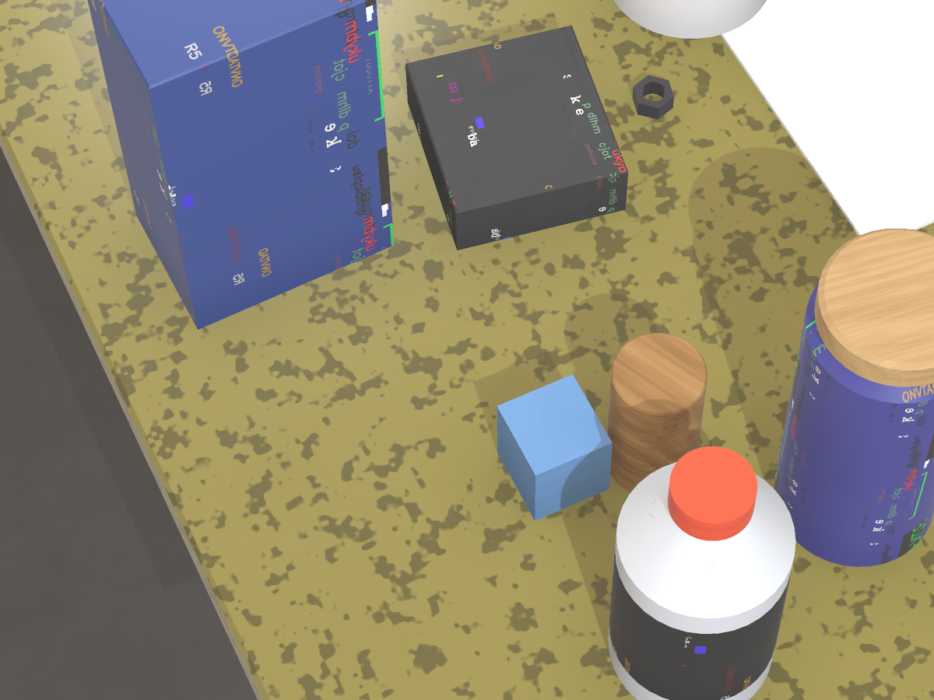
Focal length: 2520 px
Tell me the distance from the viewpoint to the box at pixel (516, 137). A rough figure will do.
The box at pixel (516, 137) sits about 106 cm away.
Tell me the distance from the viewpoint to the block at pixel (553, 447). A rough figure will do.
The block at pixel (553, 447) sits about 97 cm away.
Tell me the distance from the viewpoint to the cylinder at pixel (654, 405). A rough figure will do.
The cylinder at pixel (654, 405) sits about 95 cm away.
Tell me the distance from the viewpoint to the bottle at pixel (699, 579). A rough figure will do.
The bottle at pixel (699, 579) sits about 87 cm away.
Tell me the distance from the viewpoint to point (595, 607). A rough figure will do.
Point (595, 607) sits about 98 cm away.
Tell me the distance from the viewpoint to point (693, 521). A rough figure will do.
Point (693, 521) sits about 85 cm away.
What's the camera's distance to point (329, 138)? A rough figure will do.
Depth: 98 cm.
